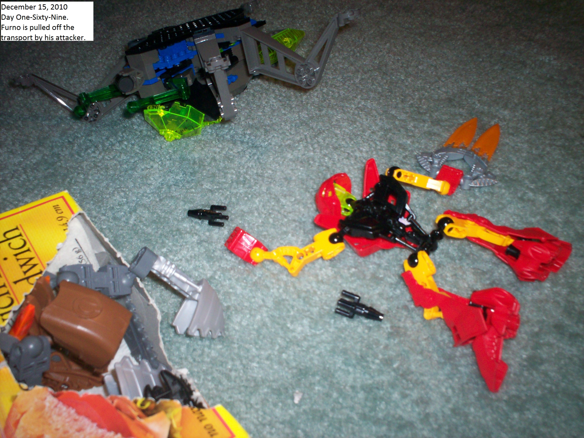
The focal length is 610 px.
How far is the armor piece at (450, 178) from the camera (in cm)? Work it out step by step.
Endpoints: (460, 169), (447, 194)
Physical span ≈ 2.0 cm
Span in pixels = √((460 − 447)² + (194 − 169)²) = 28 px
Distance from the camera = focal length × physical span ÷ span in pixels = 610 × 2.0 ÷ 28 = 43.6 cm
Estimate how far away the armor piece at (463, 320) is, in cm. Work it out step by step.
Endpoints: (402, 272), (501, 385)
Physical span ≈ 8.4 cm
Span in pixels = √((501 − 402)² + (385 − 272)²) = 150 px
Distance from the camera = focal length × physical span ÷ span in pixels = 610 × 8.4 ÷ 150 = 34.2 cm
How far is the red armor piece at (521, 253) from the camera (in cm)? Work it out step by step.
Endpoints: (444, 212), (559, 268)
Physical span ≈ 7.9 cm
Span in pixels = √((559 − 444)² + (268 − 212)²) = 128 px
Distance from the camera = focal length × physical span ÷ span in pixels = 610 × 7.9 ÷ 128 = 37.6 cm
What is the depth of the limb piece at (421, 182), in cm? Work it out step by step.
Endpoints: (386, 169), (449, 189)
Physical span ≈ 4.7 cm
Span in pixels = √((449 − 386)² + (189 − 169)²) = 66 px
Distance from the camera = focal length × physical span ÷ span in pixels = 610 × 4.7 ÷ 66 = 43.4 cm
